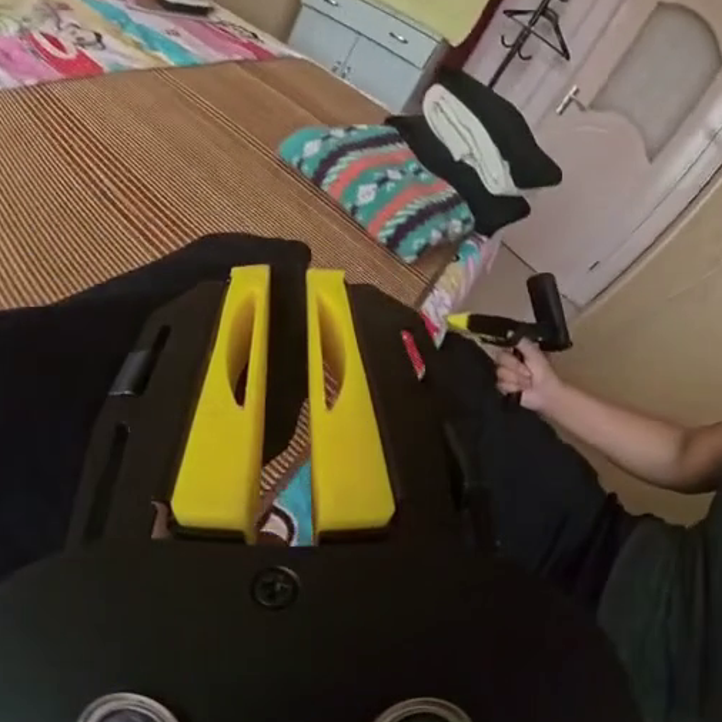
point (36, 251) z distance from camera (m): 0.40
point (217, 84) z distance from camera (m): 0.85
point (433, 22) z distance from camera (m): 1.80
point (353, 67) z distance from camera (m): 2.01
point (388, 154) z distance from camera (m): 0.81
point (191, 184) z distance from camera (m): 0.62
